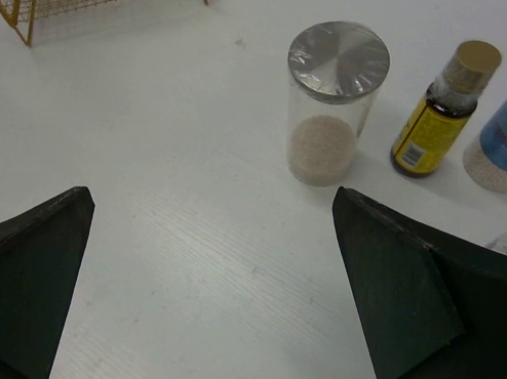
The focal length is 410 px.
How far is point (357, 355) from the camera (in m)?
0.314
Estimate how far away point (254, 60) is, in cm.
48.1
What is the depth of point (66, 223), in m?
0.124
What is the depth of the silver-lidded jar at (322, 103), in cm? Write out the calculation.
Physical size ≈ 5.8 cm
Edges: (289, 103), (372, 103)
Size in pixels = 372 - 289 = 83 px
Distance = focal length · physical size / size in pixels = 410 · 5.8 / 83 = 28.7 cm
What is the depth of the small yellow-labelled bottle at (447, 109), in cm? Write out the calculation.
Physical size ≈ 3.5 cm
Edges: (424, 95), (466, 121)
Size in pixels = √((466 - 424)² + (121 - 95)²) = 49 px
Distance = focal length · physical size / size in pixels = 410 · 3.5 / 49 = 29.3 cm
